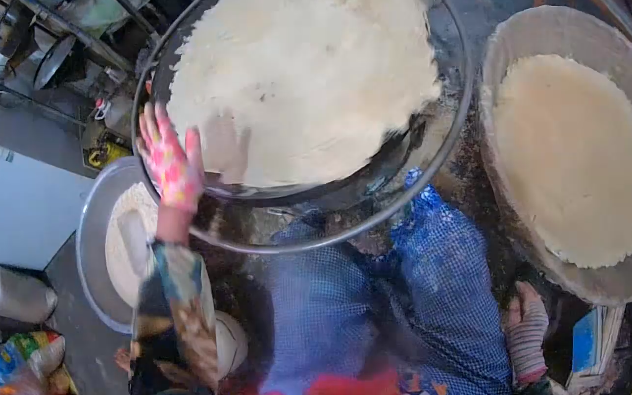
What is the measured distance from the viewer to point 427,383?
1.100 feet

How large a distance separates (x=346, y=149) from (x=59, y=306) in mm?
1983

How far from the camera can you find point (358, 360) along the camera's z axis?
419 millimetres

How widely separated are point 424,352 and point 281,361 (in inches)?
9.47

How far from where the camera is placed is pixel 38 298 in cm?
118.3

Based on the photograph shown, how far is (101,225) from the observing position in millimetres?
876

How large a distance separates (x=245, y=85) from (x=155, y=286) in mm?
402

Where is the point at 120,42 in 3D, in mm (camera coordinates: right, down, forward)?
(-889, -690, 1020)

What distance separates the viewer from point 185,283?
346 mm

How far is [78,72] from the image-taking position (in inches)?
39.48

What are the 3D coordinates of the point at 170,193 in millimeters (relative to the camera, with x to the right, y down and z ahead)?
(-202, -4, 384)

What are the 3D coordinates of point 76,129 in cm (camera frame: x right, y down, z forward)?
(-110.9, -29.6, 104.3)

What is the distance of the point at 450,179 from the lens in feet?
2.971

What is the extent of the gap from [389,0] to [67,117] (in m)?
1.413

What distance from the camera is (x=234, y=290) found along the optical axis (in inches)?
38.15

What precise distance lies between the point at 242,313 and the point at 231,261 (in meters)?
0.193

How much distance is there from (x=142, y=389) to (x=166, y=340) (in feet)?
0.240

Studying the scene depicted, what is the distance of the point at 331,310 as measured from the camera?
0.499 meters
